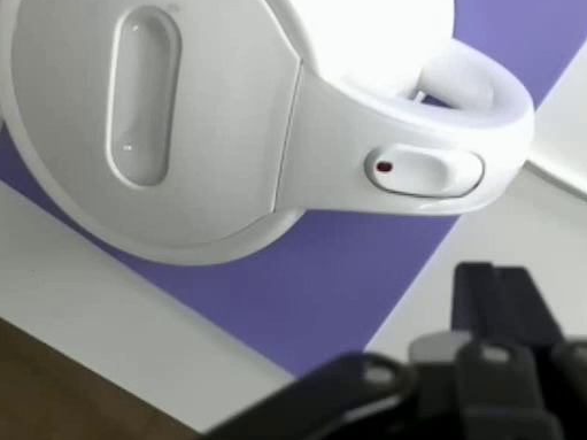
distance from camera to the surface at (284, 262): 49.1 centimeters
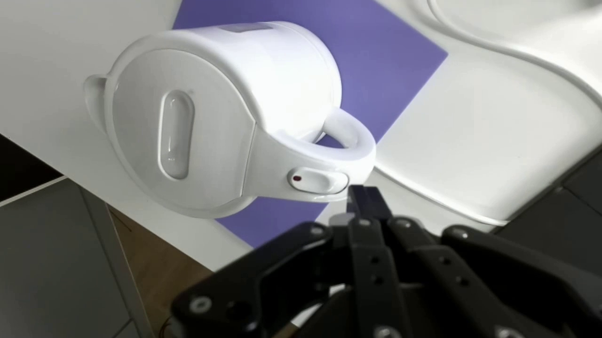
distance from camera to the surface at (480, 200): 35.2 centimeters
